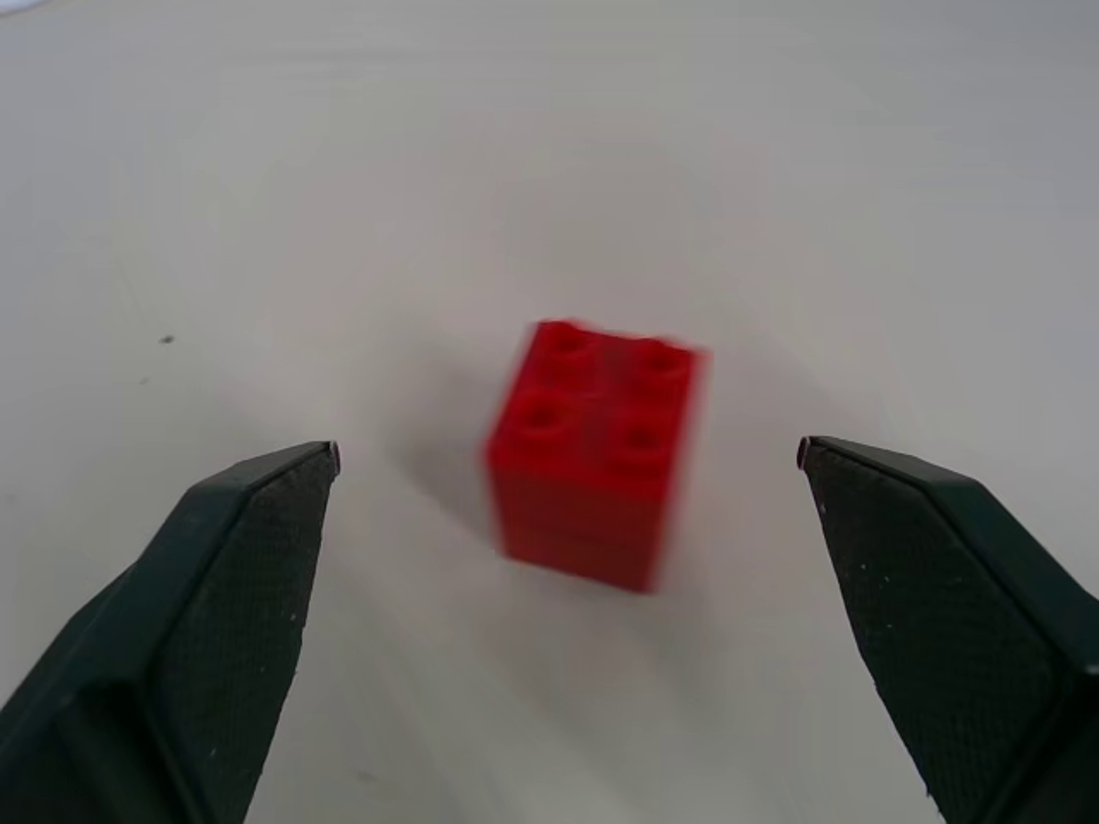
The length of the red cube is about 1.8 inches.
The distance from the camera to the red cube is 4.4 inches.
The red cube is approximately 1.2 inches in width.
